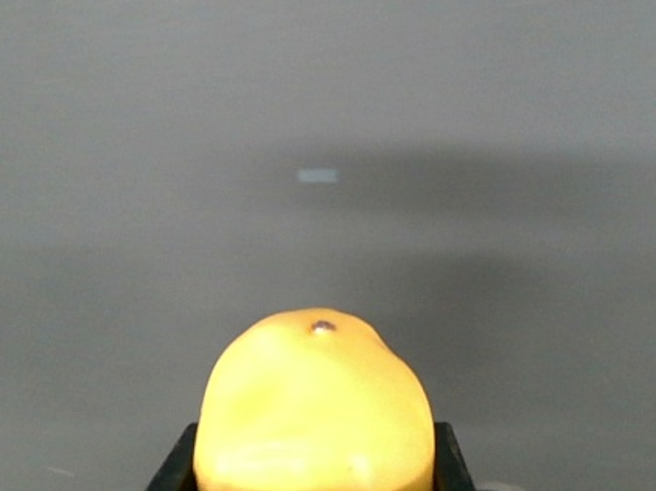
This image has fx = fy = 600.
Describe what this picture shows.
A rounded yellow fruit-like object with a small brown spot sits between black gripper parts at the bottom, against a plain grey surface with soft shadows and a small pale rectangle.
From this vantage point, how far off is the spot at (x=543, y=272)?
11.9 inches
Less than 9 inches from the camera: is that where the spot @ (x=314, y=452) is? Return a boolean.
true
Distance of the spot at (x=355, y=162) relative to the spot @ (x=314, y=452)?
7.2 inches
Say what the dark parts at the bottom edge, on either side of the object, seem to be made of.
They look like black plastic or rubber.
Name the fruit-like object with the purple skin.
Its skin is yellow, not purple; it resembles a lemon or similar fruit.
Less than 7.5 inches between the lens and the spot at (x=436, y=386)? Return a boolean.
false
